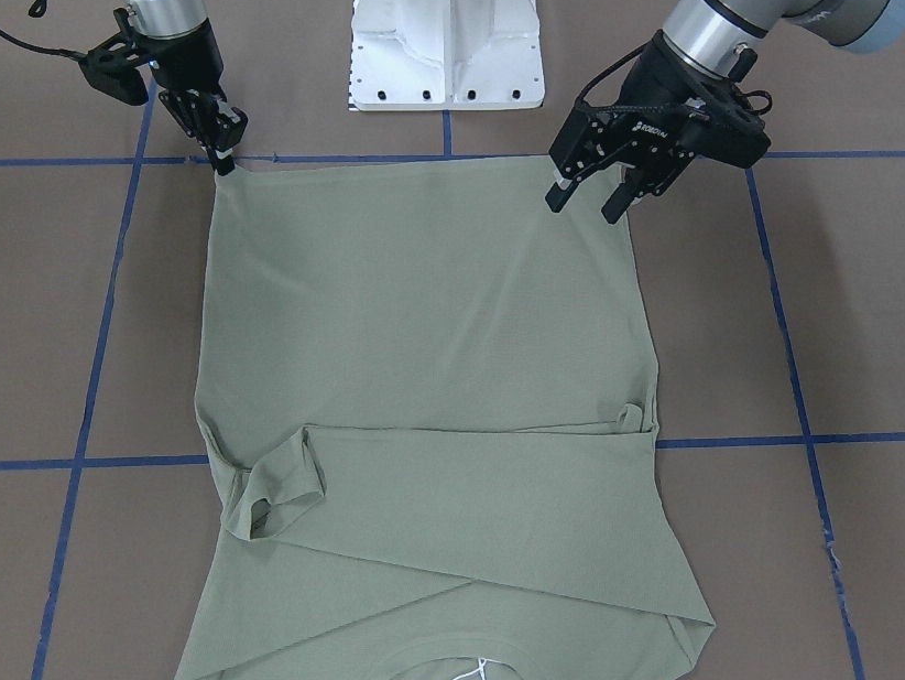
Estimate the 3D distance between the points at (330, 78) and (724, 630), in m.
0.852
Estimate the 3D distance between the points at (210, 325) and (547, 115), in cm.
51.5
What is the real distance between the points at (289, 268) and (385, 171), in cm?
18.2
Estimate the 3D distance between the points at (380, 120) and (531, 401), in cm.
44.5
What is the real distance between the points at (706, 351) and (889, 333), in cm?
23.0
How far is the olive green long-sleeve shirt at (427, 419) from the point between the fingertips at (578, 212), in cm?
28.2
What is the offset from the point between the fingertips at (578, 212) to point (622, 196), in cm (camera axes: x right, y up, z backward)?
4.2, 1.4, 0.3
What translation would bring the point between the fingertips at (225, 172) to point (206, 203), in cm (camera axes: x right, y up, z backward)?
-2.7, -3.6, -1.1
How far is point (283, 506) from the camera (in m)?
0.791
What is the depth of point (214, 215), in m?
0.934
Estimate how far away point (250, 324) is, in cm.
88.4
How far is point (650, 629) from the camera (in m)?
0.759
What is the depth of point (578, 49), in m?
1.087
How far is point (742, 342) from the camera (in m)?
0.910
